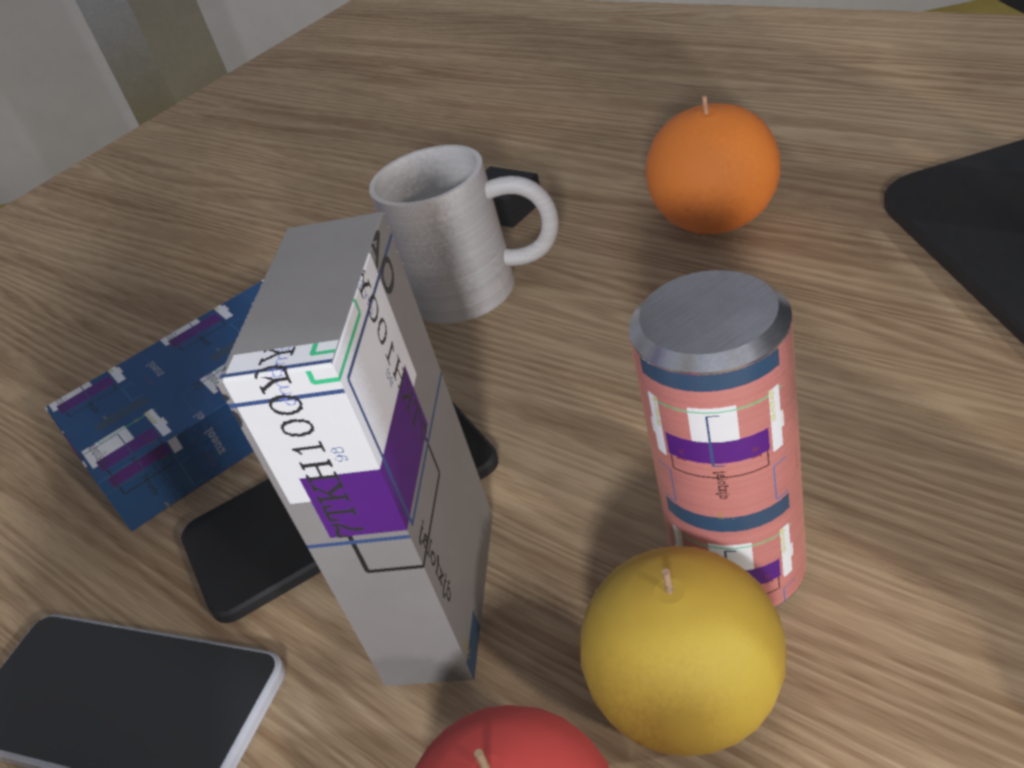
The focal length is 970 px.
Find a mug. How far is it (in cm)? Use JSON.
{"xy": [456, 230], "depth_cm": 54.4}
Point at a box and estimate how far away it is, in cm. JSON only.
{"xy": [366, 446], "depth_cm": 30.6}
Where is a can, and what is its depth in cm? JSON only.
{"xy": [725, 421], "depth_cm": 31.3}
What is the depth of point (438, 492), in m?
0.373
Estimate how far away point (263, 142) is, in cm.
86.3
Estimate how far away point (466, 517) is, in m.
0.408
